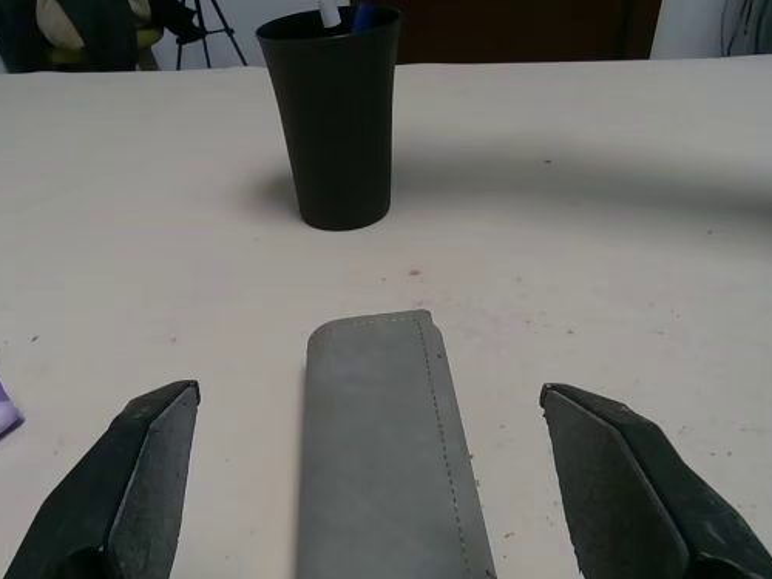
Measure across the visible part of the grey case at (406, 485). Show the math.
Real size ≈ 5.6 cm
Edges: (300, 498), (473, 478)
Size in pixels = √((473 - 300)² + (498 - 478)²) = 174 px
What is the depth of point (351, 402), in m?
0.224
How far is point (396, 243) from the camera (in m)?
0.365
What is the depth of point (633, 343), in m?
0.270
